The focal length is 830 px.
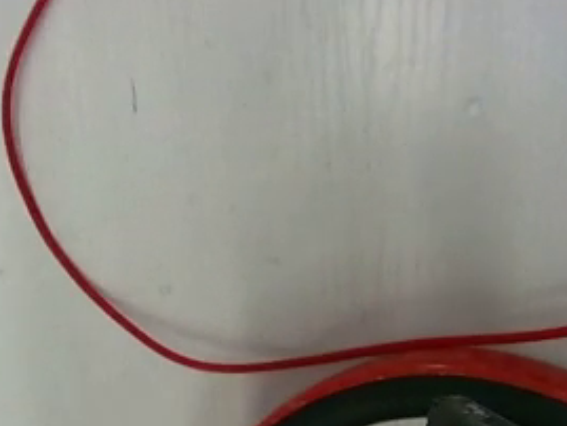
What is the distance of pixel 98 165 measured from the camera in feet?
0.870

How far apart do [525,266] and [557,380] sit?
3.6 centimetres

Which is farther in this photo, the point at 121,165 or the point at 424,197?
the point at 121,165

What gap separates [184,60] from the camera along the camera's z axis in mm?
252

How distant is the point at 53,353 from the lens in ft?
0.923

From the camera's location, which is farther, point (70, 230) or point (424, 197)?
point (70, 230)

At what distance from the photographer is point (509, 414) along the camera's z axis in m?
0.206

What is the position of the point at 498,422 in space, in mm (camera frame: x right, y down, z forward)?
(33, 33, 128)

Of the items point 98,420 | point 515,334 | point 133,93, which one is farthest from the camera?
point 98,420

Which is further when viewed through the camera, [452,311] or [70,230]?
[70,230]

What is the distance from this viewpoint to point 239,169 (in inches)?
9.96

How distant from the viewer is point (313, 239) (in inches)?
9.84

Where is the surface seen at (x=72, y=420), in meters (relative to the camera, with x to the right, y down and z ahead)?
(-0.075, 0.074, 0.284)

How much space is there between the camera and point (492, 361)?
0.708 feet

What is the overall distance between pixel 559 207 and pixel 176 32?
0.393ft

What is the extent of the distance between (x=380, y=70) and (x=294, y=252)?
0.058 m

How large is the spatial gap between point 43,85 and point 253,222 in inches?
3.22

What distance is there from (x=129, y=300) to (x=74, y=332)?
25 mm

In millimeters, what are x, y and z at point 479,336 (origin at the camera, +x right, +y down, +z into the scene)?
(56, 36, 240)

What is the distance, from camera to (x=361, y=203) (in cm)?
24.4

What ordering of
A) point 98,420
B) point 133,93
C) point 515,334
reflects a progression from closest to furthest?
point 515,334, point 133,93, point 98,420

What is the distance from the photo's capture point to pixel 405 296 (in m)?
0.245

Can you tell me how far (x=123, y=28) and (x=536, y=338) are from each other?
15.1 centimetres
